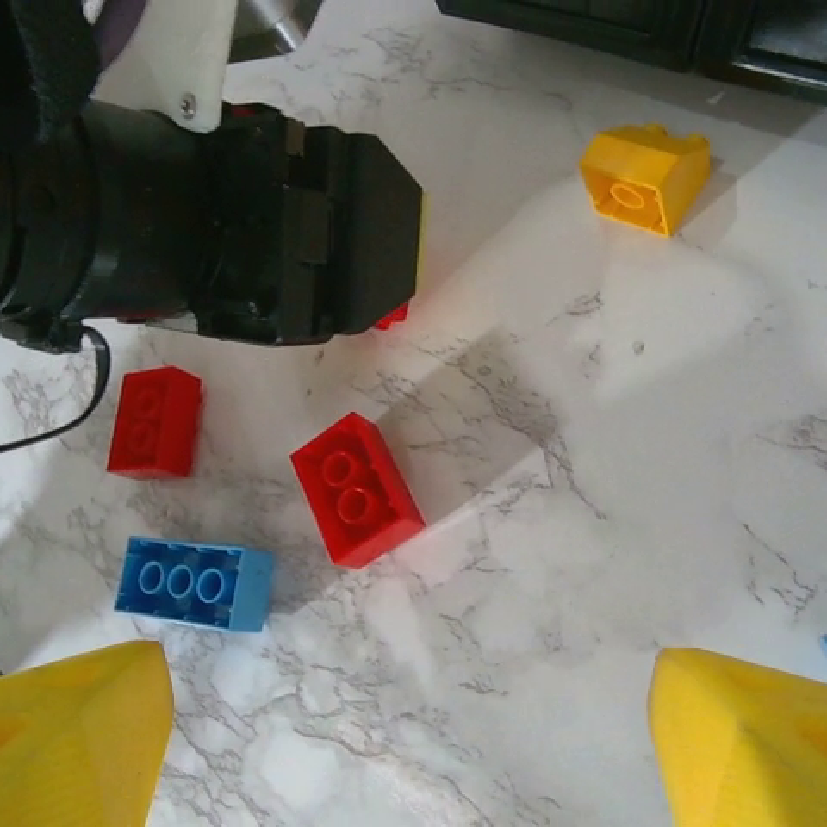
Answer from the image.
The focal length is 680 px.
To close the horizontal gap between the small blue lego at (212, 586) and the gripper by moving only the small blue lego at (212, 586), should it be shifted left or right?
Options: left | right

right

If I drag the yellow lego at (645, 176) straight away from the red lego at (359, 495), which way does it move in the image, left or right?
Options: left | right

right

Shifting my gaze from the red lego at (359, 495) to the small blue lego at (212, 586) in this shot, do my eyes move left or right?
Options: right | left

left

